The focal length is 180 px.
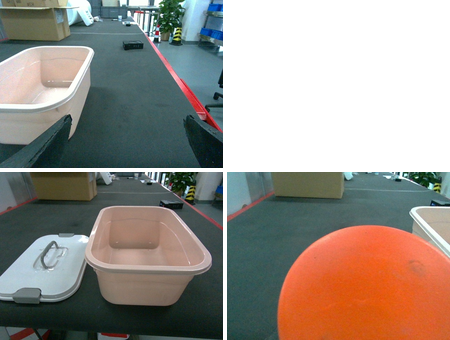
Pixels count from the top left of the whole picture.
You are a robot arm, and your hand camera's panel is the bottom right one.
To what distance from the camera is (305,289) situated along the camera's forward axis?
67 millimetres

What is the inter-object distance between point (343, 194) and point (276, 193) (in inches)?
18.81

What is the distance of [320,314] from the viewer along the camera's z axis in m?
0.063

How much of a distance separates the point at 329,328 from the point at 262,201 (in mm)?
1219

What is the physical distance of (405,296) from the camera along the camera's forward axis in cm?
6.2

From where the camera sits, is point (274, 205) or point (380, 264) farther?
point (274, 205)

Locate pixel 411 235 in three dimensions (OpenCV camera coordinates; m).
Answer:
(0.033, -0.009, 0.079)

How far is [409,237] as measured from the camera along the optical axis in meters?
0.078

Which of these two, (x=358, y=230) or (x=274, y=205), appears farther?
(x=274, y=205)

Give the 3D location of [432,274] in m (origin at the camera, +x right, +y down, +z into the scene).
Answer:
(0.035, 0.007, 0.066)

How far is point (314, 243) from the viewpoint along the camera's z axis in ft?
0.259

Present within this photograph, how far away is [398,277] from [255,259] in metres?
0.539

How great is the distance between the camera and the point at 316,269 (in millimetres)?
70

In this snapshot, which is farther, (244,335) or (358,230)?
(244,335)

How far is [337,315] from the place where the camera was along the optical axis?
6.2cm

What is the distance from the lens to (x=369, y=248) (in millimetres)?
74
